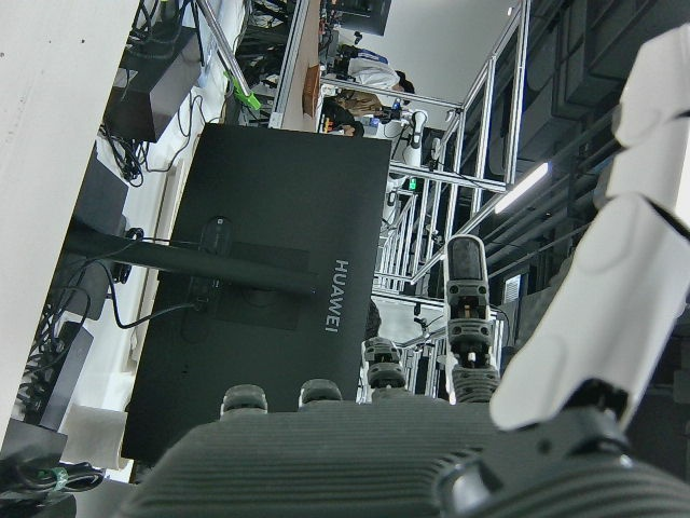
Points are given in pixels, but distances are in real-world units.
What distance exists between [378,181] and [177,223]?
31.2 centimetres

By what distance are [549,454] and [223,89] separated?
4.256 ft

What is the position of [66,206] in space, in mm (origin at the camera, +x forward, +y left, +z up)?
(492, 276, 55)

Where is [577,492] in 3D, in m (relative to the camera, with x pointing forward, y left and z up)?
(0.073, -0.034, -0.034)

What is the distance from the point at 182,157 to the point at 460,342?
92.5 cm

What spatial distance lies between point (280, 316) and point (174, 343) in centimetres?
15.6

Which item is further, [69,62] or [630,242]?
[69,62]

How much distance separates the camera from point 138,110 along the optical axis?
2.194ft

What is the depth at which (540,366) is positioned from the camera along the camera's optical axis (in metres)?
0.09

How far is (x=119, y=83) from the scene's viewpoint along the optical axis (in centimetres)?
65.0

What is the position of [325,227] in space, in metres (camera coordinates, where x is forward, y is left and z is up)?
(0.737, 0.031, 0.052)

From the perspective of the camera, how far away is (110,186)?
2.150ft

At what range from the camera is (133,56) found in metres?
0.69

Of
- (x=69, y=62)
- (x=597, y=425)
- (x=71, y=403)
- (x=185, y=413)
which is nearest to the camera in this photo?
(x=597, y=425)

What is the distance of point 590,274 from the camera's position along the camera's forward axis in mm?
90

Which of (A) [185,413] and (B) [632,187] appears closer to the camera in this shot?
(B) [632,187]

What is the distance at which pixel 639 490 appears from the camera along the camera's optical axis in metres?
0.07

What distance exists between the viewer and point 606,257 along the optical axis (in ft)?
0.29

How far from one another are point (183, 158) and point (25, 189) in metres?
0.62

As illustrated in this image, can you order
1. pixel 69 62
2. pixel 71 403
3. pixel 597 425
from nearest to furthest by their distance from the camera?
pixel 597 425 → pixel 69 62 → pixel 71 403

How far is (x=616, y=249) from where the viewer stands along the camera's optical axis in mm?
89

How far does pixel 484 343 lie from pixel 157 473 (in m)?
0.15

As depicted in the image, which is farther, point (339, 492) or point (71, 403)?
point (71, 403)
